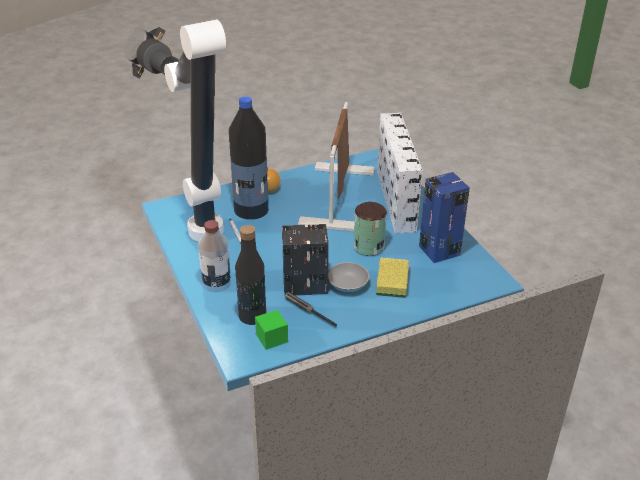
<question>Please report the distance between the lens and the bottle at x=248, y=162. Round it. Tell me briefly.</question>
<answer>Depth: 1.9 m.</answer>
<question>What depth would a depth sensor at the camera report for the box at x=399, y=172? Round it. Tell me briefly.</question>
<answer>1.9 m, roughly.</answer>
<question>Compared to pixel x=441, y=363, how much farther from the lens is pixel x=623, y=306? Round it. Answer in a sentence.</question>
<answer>Depth difference is 1.2 m.</answer>
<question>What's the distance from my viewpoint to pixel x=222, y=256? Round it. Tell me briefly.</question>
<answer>Somewhere near 1.8 m.</answer>
